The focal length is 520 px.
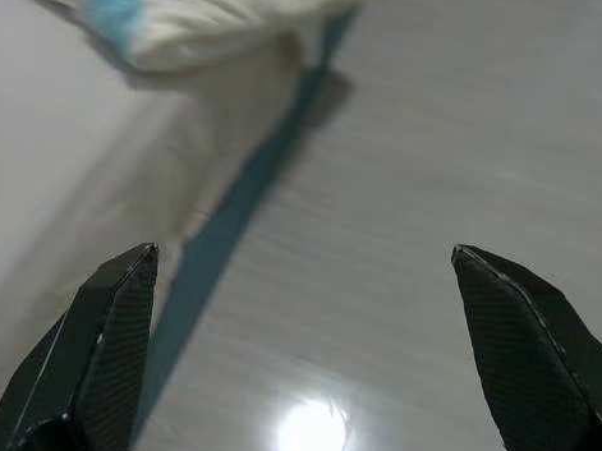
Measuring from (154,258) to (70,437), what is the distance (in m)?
0.05

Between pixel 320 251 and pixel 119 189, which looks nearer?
pixel 119 189

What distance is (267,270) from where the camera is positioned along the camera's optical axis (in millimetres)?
947

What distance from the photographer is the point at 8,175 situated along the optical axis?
18.12 inches

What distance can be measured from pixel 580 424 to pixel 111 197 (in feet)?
1.59

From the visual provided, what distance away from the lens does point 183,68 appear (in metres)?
0.55

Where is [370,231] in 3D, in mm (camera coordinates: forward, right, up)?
(1006, 129, -12)

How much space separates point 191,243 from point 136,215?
257mm

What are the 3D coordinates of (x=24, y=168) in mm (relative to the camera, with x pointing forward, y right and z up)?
(467, -257, 53)

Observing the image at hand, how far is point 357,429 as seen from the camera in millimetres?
817

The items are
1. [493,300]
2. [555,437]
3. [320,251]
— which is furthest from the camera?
[320,251]

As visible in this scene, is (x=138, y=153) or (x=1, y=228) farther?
(x=138, y=153)

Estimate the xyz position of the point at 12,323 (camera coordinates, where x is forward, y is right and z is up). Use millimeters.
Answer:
(428, -243, -83)

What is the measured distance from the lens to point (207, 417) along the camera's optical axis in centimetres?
81.1

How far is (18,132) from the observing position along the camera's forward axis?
493 mm

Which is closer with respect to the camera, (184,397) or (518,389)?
(518,389)

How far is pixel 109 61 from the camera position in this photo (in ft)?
1.84

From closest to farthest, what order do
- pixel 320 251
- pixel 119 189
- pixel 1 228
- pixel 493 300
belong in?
pixel 493 300, pixel 1 228, pixel 119 189, pixel 320 251

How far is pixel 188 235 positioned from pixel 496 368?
683 mm

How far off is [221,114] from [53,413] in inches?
24.73

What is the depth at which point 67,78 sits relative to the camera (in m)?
0.54

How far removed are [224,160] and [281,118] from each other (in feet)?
0.58

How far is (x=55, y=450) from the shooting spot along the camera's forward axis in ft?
0.22
